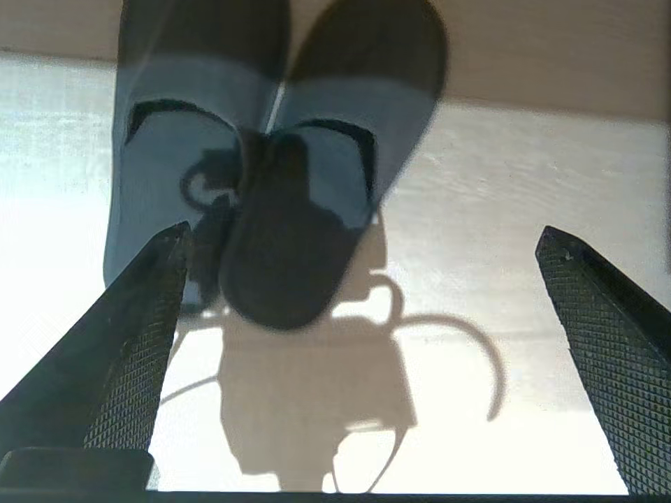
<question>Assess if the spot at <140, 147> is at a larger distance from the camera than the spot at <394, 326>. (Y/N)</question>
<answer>N</answer>
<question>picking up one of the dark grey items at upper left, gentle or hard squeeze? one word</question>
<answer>Gentle</answer>
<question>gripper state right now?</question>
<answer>Open, jaws wide apart</answer>
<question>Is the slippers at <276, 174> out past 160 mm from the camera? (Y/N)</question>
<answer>Y</answer>
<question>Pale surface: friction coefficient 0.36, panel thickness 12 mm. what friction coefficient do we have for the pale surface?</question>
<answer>The pale surface's friction coefficient is 0.36.</answer>
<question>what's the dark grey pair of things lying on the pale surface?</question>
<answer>They're a pair of open-backed slippers.</answer>
